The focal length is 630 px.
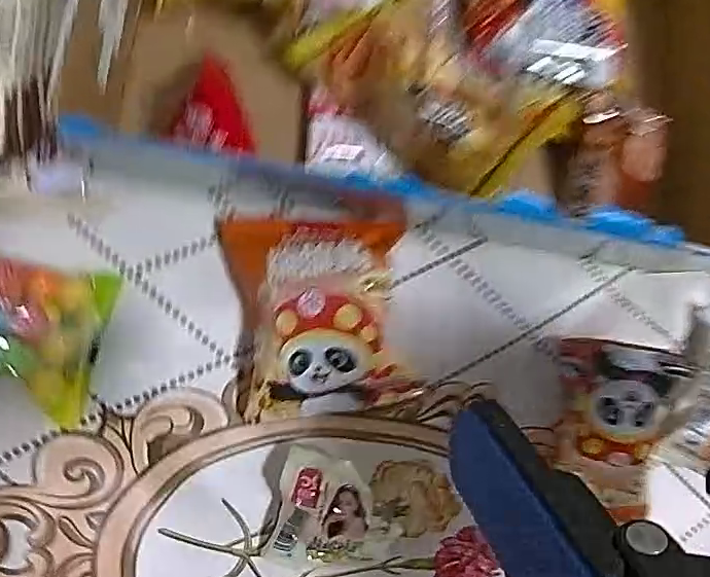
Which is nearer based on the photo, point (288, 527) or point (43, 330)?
point (43, 330)

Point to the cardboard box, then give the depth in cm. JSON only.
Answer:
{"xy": [705, 7], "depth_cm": 31.3}

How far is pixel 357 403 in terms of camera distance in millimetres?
303

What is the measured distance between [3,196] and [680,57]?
0.389m

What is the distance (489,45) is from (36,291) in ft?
0.802

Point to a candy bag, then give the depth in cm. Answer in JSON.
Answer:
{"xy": [12, 331], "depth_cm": 24.0}

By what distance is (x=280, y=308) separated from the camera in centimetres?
27.9

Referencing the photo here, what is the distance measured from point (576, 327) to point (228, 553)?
0.695 feet

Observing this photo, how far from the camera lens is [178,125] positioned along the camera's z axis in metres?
0.255

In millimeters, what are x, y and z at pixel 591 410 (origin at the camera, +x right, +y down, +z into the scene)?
(125, 64, 309)

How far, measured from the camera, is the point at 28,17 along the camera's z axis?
10.02 inches

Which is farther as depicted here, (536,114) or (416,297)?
(416,297)

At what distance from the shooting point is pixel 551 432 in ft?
1.066

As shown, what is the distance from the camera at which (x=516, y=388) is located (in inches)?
12.73

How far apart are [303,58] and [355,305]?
115mm

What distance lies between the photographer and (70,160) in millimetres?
264

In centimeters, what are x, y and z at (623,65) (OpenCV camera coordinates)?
(15.1, -11.2, 30.6)

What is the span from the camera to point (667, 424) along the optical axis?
0.333m
